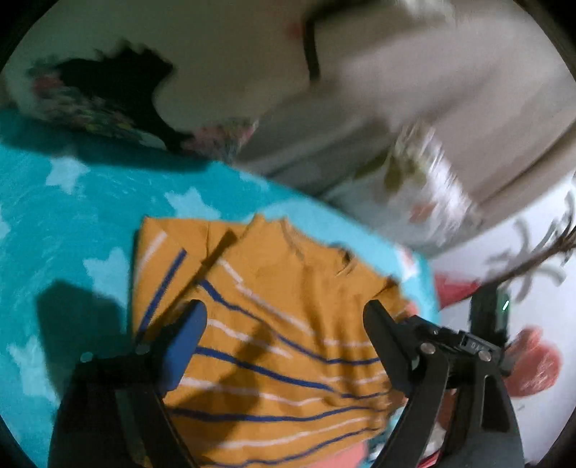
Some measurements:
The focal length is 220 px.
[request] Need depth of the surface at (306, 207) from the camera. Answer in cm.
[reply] 31.4
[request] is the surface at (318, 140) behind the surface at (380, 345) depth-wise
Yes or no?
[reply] yes
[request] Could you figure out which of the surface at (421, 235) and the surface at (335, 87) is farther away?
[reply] surface at (421, 235)
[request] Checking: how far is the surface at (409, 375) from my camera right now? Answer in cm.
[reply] 5.9
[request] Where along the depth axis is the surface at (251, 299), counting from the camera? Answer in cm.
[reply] 17.8
